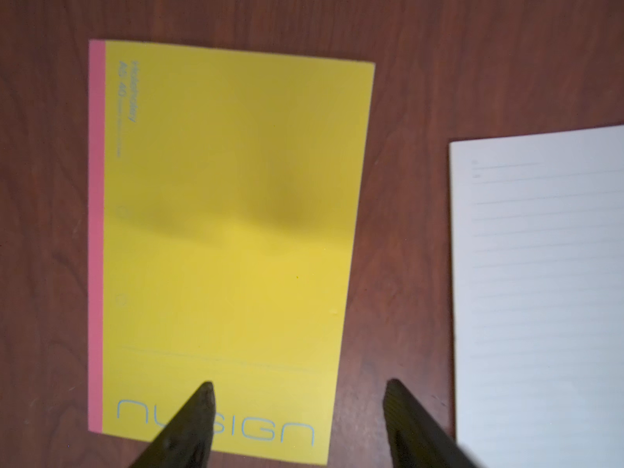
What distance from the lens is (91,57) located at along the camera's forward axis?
0.145 metres

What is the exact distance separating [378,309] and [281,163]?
9.6 centimetres

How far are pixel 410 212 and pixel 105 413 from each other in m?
0.225

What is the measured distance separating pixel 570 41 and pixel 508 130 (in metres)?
0.048

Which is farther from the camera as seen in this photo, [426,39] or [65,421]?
[65,421]

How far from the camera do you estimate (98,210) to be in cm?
15.3

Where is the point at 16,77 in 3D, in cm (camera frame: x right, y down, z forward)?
(-17.2, -8.5, 14.8)

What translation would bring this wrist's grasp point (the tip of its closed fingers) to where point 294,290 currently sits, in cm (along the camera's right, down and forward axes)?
(-0.8, -2.1, 5.8)

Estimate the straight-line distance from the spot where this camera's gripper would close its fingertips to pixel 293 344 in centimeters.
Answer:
6.3

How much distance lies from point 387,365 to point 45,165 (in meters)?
0.233

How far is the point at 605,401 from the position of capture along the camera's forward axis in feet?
0.502

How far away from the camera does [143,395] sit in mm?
162

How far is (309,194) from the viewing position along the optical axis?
148 mm

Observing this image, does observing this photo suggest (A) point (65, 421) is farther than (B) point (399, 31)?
Yes

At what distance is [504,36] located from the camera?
0.459 ft

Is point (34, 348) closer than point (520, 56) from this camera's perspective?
No

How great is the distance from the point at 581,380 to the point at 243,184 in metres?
0.219

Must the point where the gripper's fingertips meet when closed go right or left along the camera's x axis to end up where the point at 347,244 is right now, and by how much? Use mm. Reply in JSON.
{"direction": "right", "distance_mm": 22}

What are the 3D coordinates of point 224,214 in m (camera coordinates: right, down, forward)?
(-0.051, -0.010, 0.151)

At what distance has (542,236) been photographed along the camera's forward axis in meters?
0.147

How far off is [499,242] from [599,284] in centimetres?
5.9

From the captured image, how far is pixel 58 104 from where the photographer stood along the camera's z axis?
149 millimetres

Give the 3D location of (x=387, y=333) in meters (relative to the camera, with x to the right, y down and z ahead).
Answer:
(0.044, 0.055, 0.154)

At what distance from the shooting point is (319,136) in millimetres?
145

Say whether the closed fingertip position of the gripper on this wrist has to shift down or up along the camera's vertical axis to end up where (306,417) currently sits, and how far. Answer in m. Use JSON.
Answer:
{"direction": "down", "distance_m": 0.054}
